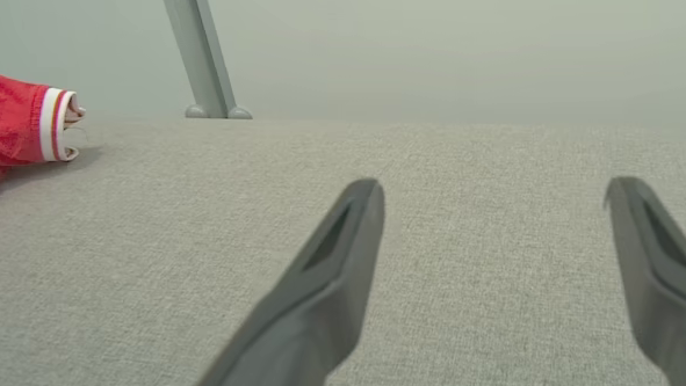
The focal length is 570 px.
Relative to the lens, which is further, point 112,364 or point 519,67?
point 519,67

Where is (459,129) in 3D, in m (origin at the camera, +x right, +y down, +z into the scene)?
(0.093, -0.051, 0.453)

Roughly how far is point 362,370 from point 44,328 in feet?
0.56

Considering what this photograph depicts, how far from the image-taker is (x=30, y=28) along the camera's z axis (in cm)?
95.8

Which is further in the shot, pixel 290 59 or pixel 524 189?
pixel 290 59

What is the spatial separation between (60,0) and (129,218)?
64.4 centimetres

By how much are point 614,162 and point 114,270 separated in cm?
31.8

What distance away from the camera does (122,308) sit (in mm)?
328

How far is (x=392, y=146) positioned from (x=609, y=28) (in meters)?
0.36

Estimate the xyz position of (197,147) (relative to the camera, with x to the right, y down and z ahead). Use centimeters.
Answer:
(-11.4, -3.7, 49.5)

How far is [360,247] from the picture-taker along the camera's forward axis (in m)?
0.09

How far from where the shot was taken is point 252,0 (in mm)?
803

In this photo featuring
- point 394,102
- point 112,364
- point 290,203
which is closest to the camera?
point 112,364

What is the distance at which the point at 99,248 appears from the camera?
38.1 centimetres

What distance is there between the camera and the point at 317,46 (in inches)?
31.35

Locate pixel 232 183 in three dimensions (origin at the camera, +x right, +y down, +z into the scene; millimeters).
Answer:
(-75, -7, 428)

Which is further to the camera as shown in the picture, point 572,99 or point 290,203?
point 572,99

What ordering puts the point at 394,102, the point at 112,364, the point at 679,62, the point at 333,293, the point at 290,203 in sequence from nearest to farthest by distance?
the point at 333,293 < the point at 112,364 < the point at 290,203 < the point at 679,62 < the point at 394,102

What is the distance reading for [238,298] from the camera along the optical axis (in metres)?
0.32

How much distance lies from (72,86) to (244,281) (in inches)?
31.04

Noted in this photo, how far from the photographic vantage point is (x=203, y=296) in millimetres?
324

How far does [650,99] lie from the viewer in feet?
2.09

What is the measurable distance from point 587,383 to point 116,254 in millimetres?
275
